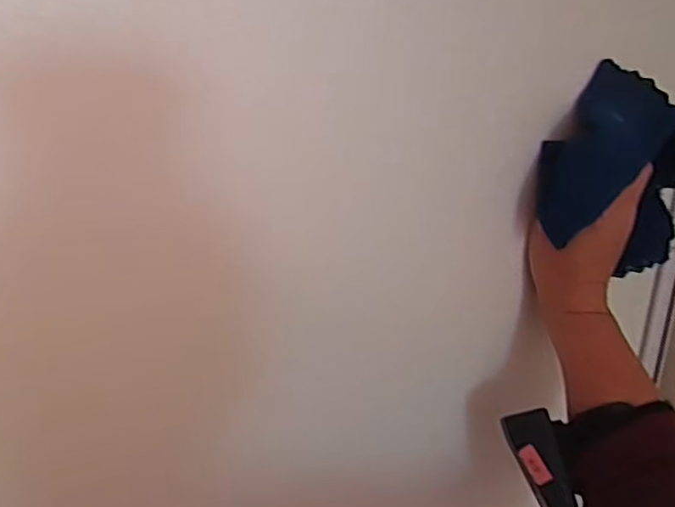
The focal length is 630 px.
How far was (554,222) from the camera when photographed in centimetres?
44.8

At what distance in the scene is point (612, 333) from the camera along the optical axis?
0.468m

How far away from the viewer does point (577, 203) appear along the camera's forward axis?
446 mm

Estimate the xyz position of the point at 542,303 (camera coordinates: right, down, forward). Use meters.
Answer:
(0.150, 0.035, 0.484)

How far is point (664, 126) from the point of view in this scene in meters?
0.464

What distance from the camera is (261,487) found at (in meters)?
0.521

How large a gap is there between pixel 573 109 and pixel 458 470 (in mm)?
285

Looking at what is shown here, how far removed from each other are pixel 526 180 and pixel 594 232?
0.194 feet

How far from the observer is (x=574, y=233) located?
0.447 metres

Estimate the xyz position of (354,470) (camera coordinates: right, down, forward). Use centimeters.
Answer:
(1.1, 17.1, 52.3)

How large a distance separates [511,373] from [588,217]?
13.7 centimetres

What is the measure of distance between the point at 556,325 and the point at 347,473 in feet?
0.659

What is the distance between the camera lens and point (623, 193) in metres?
0.450

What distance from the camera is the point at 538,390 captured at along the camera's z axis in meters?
0.491

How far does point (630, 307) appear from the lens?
60.2 cm

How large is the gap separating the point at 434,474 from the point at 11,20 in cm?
42.9

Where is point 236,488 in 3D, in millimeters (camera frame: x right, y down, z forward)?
(-83, 184, 516)
